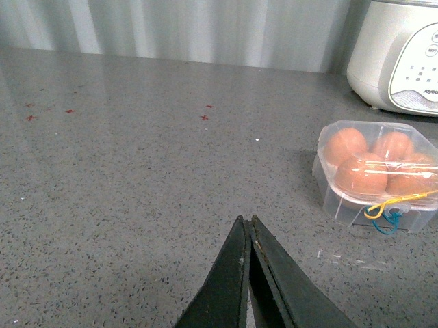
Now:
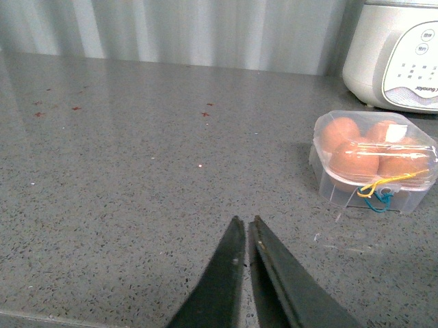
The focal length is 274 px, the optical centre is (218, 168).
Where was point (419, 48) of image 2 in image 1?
[429, 50]
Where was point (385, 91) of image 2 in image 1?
[392, 94]
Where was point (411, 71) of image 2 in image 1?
[420, 73]
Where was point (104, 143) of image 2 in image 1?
[98, 151]
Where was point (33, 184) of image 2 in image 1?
[22, 199]
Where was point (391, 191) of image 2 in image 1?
[399, 211]
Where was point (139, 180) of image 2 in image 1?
[134, 194]
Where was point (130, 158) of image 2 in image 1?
[125, 168]
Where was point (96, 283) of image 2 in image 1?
[87, 315]
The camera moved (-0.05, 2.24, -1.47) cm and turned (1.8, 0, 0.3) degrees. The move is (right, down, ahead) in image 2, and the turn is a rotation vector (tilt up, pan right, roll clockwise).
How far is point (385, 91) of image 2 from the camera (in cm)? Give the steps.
Match in image 1: (392, 94)
Lens distortion: small
With the camera's turn undone = (392, 94) rotated by (-1.8, 0, -0.3) degrees = (390, 102)
Disparity in y = 102 − 91 = 11 px
Pixels from centre = 102 − 168 = -66 px
Depth = (focal length × move down − pixels from centre × move ahead) / disparity = (274 × 2.24 − (-66) × (-1.47)) / 11 = (613.76 − 97.02) / 11 = 516.74 / 11 = 47.0 cm
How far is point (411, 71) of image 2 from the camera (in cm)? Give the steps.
Match in image 1: (420, 73)
Lens distortion: small
With the camera's turn undone = (420, 73) rotated by (-1.8, 0, -0.3) degrees = (417, 82)
Disparity in y = 82 − 71 = 11 px
Pixels from centre = 82 − 168 = -86 px
Depth = (focal length × move down − pixels from centre × move ahead) / disparity = (274 × 2.24 − (-86) × (-1.47)) / 11 = (613.76 − 126.42) / 11 = 487.34 / 11 = 44.3 cm
